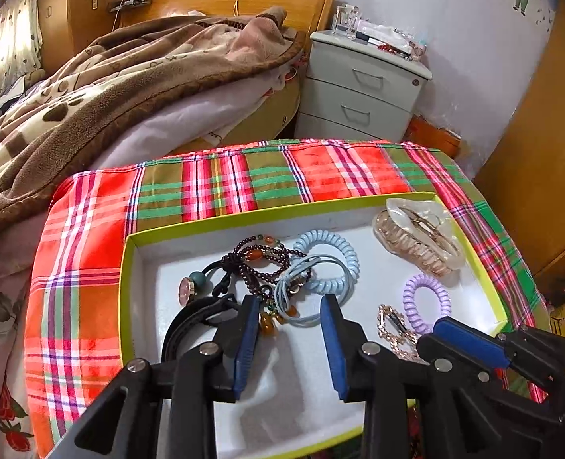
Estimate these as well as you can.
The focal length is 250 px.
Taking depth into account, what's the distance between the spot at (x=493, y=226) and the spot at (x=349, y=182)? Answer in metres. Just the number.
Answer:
0.228
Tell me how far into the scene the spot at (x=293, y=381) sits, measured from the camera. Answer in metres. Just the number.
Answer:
0.132
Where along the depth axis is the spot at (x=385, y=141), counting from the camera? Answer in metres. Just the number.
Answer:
0.327
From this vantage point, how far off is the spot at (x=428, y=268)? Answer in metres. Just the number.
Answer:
0.185
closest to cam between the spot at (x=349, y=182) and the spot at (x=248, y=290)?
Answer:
spot at (x=248, y=290)
